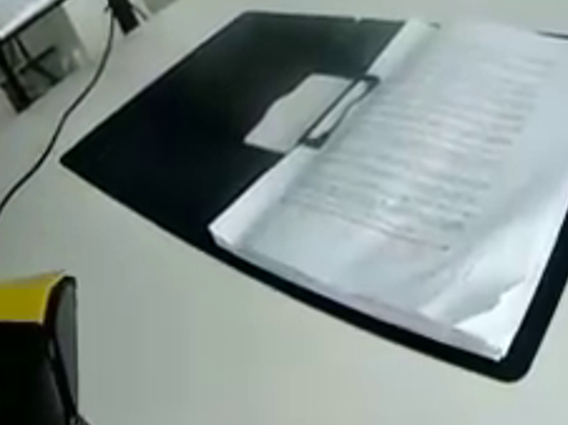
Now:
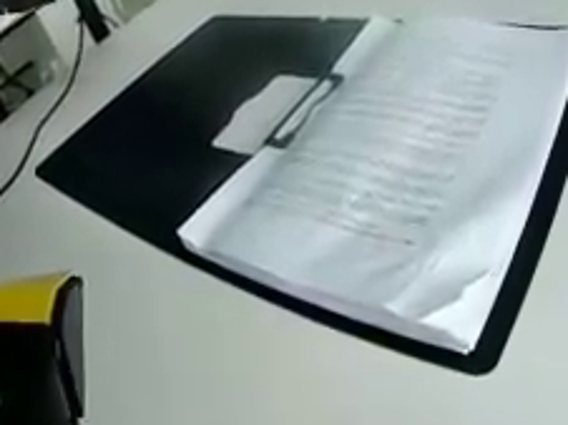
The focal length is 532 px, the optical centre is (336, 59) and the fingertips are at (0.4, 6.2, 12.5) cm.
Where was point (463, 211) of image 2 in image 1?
[499, 218]
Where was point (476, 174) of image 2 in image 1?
[512, 182]
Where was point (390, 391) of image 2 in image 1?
[417, 394]
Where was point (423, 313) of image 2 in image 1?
[458, 319]
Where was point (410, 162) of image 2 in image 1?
[447, 167]
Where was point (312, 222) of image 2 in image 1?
[347, 224]
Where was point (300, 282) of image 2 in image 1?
[333, 283]
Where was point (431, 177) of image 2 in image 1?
[467, 183]
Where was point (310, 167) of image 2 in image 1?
[344, 168]
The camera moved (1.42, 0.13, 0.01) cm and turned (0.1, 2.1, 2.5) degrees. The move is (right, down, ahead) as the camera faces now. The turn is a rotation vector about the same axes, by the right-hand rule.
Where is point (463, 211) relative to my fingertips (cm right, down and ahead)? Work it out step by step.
In image 1: (499, 218)
Lens distortion: too large to triangulate
Depth by eye ≈ 30.0 cm
Right of the camera ≈ 7.5 cm
Down from the camera ≈ 9.0 cm
Offset = (right, down, depth) - fingertips = (7.5, 9.0, 30.0) - (0.4, 6.2, 12.5) = (7.1, 2.8, 17.5) cm
Is that point where the fingertips would close? no
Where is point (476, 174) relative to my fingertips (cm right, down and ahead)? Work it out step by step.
In image 1: (512, 182)
Lens distortion: too large to triangulate
Depth by eye ≈ 32.4 cm
Right of the camera ≈ 8.8 cm
Down from the camera ≈ 7.3 cm
Offset = (right, down, depth) - fingertips = (8.8, 7.3, 32.4) - (0.4, 6.2, 12.5) = (8.4, 1.1, 19.9) cm
Is that point where the fingertips would close? no
